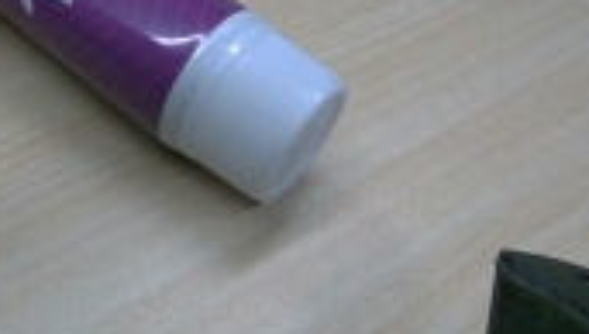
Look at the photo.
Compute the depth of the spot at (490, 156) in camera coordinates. 171mm from the camera.
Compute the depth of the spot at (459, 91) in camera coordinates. 181mm from the camera.
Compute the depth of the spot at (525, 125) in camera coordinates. 179mm from the camera.
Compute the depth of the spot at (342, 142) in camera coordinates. 164mm from the camera.
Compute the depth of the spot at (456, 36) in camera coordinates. 192mm from the camera.
